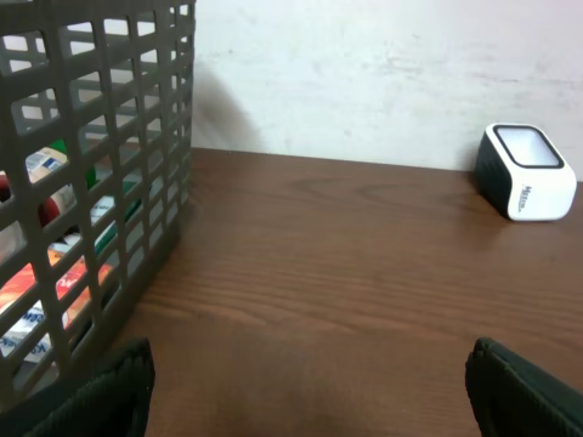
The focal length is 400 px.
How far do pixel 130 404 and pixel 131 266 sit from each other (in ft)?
0.823

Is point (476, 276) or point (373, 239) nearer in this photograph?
point (476, 276)

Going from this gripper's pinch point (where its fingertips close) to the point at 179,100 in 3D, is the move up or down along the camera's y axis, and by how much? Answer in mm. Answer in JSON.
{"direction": "up", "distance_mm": 139}

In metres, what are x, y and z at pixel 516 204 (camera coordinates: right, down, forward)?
(0.274, -0.017, 0.467)

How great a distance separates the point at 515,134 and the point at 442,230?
18.1cm

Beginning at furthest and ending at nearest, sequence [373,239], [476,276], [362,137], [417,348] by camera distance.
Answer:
1. [362,137]
2. [373,239]
3. [476,276]
4. [417,348]

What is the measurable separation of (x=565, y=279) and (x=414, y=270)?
156 millimetres

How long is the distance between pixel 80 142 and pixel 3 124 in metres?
0.059

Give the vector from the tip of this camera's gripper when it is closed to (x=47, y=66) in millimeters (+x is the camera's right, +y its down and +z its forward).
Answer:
(-109, -100, 80)

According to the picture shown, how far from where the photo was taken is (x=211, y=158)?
1.958 ft

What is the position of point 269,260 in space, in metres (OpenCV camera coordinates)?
(-0.022, 0.042, 0.393)

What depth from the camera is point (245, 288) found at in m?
0.358

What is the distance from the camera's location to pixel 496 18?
19.73 inches

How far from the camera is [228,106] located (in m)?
0.595

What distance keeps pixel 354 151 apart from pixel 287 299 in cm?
33.1

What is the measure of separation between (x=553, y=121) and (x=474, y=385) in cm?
60.5

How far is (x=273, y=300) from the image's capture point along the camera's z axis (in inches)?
13.62

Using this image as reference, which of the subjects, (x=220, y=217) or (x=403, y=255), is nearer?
(x=403, y=255)

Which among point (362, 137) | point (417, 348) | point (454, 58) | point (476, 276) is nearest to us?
point (417, 348)

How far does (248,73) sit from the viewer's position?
0.568m

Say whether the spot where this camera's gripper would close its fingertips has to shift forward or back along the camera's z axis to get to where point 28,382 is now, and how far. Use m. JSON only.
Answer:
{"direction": "forward", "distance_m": 0.106}

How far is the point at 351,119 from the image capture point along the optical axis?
1.922 ft

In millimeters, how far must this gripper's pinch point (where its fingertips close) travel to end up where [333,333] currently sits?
232

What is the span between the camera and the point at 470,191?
1.785ft

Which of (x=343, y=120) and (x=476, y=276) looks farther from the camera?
(x=343, y=120)

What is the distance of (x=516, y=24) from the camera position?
0.502 metres

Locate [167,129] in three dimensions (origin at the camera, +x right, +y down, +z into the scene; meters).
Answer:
(-0.104, -0.075, 0.336)
